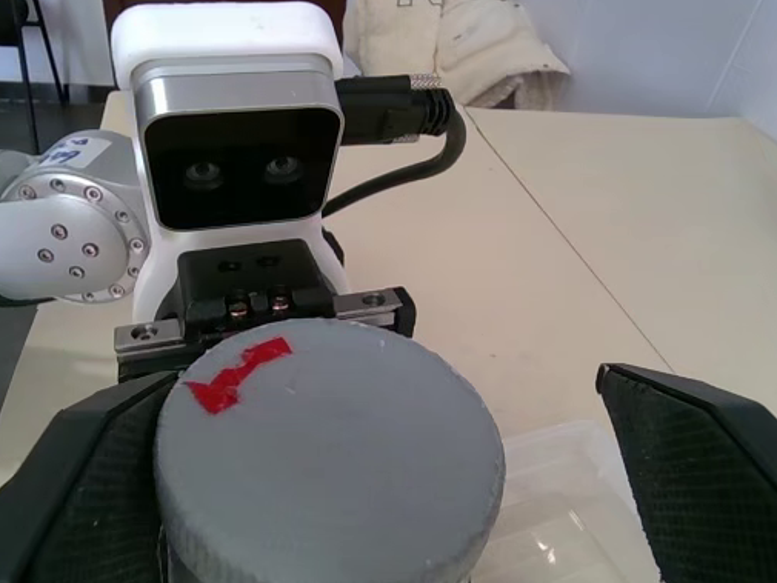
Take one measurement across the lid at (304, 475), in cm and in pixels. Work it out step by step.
Actual size ≈ 4.5 cm
Edges: (157, 475), (503, 475)
Apparent size = 503 − 157 = 346 px
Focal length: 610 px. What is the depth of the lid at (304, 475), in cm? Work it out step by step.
Depth = focal length × actual size ÷ apparent size = 610 × 4.5 ÷ 346 = 7.9 cm
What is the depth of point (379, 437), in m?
0.083
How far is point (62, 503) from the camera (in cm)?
6.1
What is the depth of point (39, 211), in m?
0.207
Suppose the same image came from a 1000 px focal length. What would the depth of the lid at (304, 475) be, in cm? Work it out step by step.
Depth = focal length × actual size ÷ apparent size = 1000 × 4.5 ÷ 346 = 13.0 cm
